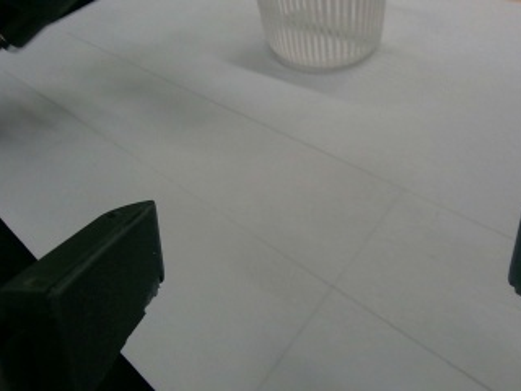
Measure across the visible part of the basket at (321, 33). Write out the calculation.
Actual span ≈ 11.9 cm
Edges: (264, 35), (381, 35)
Span in the image = 381 - 264 = 117 px
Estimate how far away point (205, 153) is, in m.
0.310
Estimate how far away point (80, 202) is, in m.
0.295
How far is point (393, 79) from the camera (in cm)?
33.8
